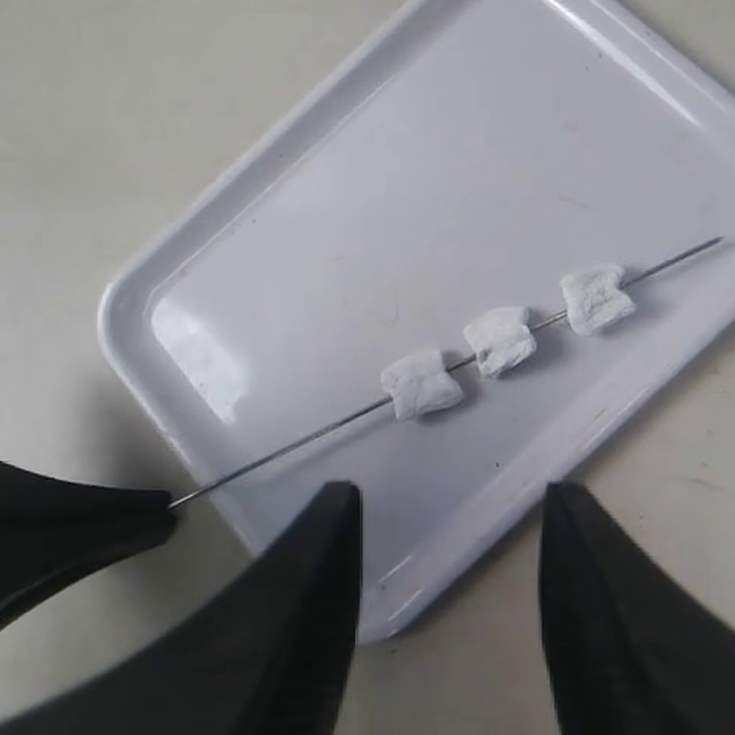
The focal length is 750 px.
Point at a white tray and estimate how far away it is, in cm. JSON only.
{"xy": [501, 146], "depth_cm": 31.9}
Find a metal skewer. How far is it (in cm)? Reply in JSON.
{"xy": [322, 432], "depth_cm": 31.2}
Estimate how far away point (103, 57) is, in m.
0.373
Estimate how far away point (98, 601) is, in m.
0.318
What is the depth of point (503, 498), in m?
0.288
